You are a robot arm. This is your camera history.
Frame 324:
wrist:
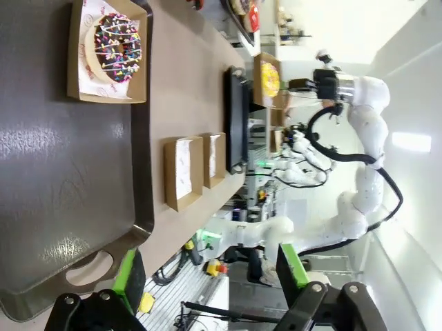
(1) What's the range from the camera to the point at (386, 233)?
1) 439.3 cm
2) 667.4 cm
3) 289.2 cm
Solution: 3
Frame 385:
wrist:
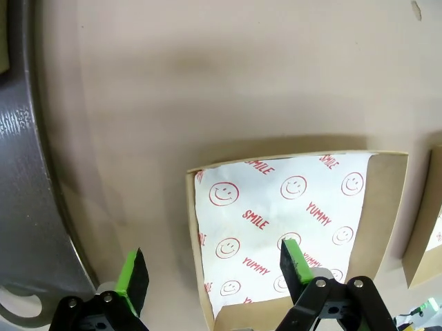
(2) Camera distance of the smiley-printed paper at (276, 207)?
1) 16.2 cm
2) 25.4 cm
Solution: 1
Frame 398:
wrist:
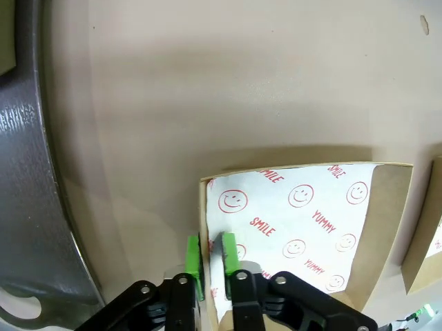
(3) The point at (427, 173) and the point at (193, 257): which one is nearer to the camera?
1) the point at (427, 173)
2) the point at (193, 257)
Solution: 2
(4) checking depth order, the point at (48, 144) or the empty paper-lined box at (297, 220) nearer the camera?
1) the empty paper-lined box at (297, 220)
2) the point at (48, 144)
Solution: 2
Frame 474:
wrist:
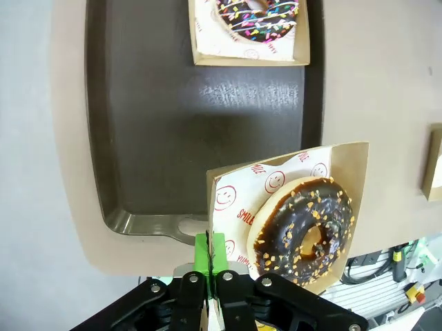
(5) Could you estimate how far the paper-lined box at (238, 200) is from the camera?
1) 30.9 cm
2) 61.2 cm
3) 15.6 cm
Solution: 3
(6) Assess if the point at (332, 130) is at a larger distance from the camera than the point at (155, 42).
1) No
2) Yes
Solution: 2
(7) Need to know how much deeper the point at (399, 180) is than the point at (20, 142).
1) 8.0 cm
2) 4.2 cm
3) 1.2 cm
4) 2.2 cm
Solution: 1
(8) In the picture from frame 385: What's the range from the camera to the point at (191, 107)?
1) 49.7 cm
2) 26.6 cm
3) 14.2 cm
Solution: 3
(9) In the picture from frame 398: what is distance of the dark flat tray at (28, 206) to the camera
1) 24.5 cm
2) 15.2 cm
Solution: 2
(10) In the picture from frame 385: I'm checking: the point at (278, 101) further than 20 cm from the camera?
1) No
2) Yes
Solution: 1
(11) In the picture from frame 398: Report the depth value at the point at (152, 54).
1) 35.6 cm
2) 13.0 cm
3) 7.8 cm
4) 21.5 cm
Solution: 2
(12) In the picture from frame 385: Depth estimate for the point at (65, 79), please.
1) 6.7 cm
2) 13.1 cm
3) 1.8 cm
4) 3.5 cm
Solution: 2
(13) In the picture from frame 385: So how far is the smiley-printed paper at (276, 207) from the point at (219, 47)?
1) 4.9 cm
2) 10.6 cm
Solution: 2
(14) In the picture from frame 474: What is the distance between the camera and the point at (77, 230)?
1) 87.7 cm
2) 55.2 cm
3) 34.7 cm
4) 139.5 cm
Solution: 3
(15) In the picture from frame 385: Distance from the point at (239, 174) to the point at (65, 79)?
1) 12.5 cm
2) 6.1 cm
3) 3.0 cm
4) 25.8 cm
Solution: 1
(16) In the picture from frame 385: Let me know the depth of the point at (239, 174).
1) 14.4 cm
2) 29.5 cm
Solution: 1
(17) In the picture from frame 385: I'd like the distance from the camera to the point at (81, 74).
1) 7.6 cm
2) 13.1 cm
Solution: 2
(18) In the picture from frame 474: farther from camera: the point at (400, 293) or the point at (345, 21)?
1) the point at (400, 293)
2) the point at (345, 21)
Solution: 1
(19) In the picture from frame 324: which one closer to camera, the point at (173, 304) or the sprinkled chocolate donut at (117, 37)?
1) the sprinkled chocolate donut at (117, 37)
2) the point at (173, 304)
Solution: 1
